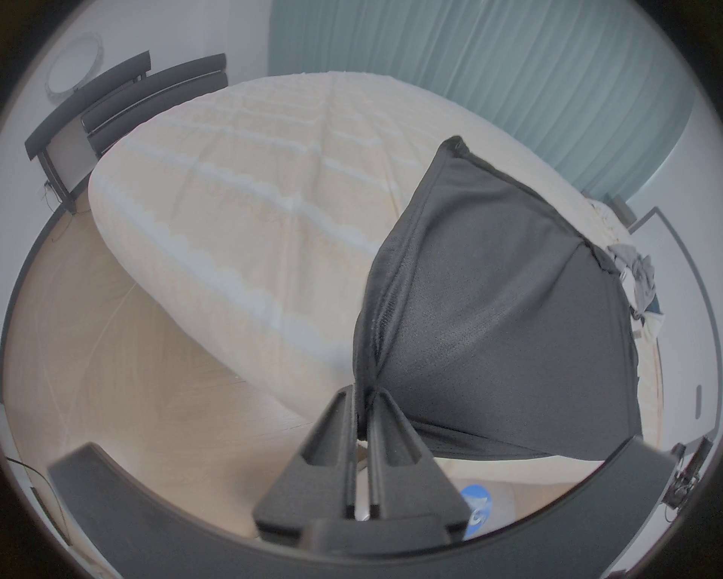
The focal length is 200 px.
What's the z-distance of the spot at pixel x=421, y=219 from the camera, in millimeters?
143mm
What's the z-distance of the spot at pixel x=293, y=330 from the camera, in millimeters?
101mm
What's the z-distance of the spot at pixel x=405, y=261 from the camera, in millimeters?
124mm
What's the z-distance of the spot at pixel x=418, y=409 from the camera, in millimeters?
103mm
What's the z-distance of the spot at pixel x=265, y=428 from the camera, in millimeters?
395mm
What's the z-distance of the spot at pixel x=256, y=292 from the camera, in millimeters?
104mm
